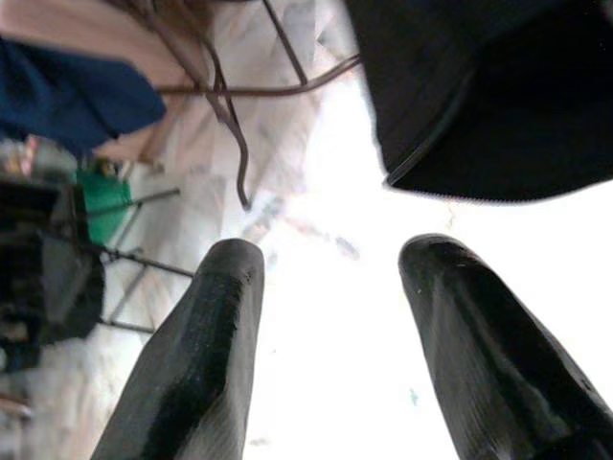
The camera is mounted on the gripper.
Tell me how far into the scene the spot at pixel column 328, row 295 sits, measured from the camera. I'd estimate 34.9 in.
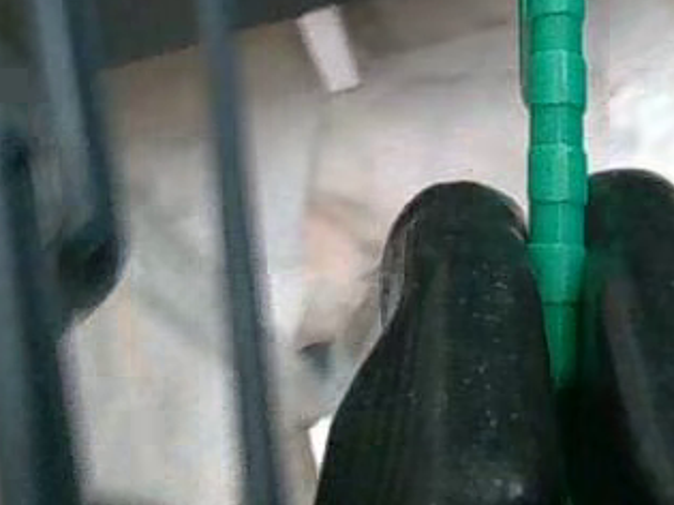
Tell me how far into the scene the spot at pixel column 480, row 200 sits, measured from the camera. I'd estimate 3.2 in.
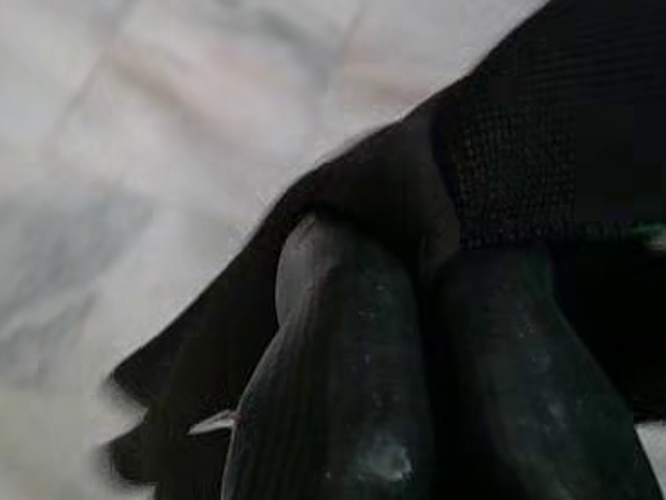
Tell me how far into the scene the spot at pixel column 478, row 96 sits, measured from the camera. I'd estimate 3.2 in.
